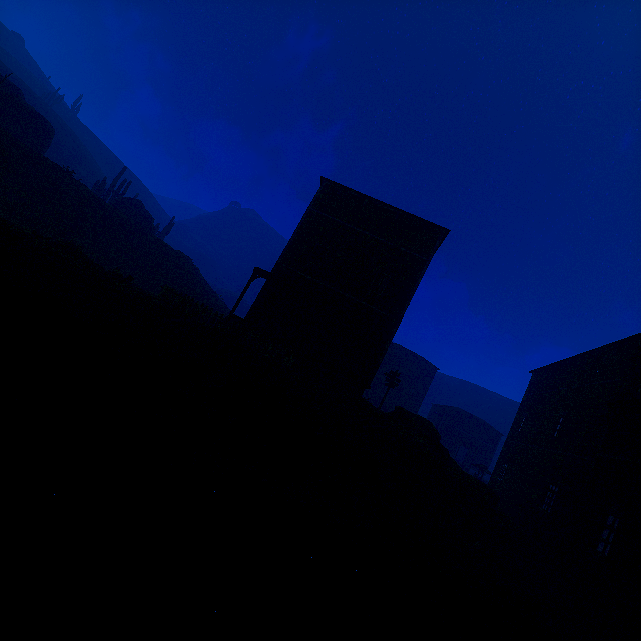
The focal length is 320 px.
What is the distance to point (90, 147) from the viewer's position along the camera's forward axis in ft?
237

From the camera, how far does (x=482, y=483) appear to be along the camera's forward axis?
53.2 feet

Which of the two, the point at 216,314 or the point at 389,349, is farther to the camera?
the point at 389,349

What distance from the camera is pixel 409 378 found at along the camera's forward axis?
44.7 meters

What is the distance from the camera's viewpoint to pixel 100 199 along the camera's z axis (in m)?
28.9

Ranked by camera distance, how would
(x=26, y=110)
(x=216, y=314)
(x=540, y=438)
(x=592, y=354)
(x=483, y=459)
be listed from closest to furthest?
1. (x=216, y=314)
2. (x=592, y=354)
3. (x=540, y=438)
4. (x=26, y=110)
5. (x=483, y=459)

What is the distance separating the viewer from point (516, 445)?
76.6ft

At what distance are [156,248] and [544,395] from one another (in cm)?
3605

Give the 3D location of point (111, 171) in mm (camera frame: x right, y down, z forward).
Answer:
(-51433, -36632, 78938)

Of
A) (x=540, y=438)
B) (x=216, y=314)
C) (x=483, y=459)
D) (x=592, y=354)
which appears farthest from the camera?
(x=483, y=459)

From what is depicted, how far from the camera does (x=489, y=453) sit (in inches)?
1748

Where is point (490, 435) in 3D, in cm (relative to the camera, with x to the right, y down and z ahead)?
(2375, 1605, 4484)

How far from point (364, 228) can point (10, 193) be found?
72.5 feet

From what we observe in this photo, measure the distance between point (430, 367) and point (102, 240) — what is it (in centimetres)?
4041

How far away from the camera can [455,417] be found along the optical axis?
45.7 metres

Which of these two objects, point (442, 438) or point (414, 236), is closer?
point (414, 236)

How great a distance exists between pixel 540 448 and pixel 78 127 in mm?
95889

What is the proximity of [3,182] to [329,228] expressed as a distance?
67.1 feet

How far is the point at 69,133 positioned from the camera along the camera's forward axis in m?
51.5

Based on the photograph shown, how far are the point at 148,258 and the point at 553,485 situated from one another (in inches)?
1358

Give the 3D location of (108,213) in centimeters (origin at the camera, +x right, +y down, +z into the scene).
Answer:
(-1884, -949, 2850)

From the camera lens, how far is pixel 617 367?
15.6 meters

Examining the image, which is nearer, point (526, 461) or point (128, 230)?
point (526, 461)
